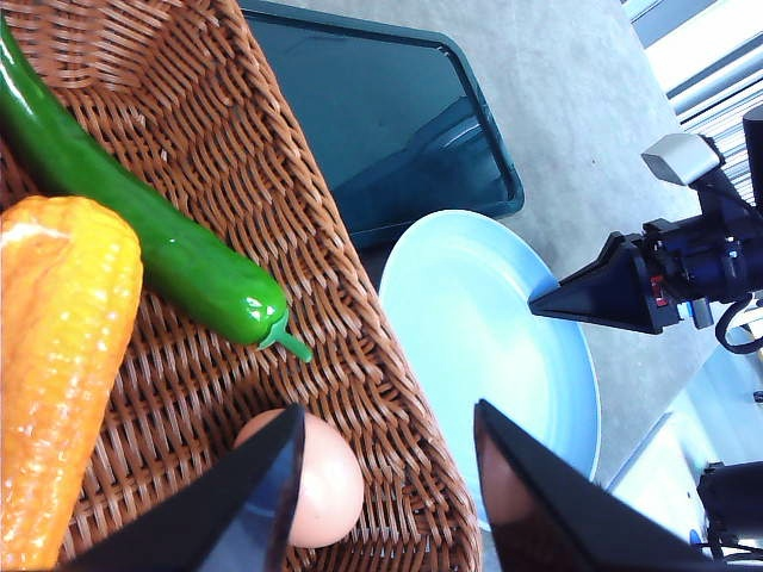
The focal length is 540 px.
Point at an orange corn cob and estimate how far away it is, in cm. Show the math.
Location: (69, 255)
Edge pixels: (70, 197), (70, 515)
Size in the image = 515 - 197 = 318 px
True size ≈ 9.7 cm
Distance = focal length · true size / size in the image = 540 · 9.7 / 318 = 16.5 cm
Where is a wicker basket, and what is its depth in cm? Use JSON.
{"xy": [168, 80], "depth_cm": 24.9}
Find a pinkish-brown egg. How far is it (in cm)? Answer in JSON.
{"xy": [329, 503], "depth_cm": 20.1}
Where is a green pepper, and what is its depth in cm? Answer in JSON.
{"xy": [212, 283], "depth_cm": 21.0}
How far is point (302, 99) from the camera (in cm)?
33.6
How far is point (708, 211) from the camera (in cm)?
34.2
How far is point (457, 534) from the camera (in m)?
0.227
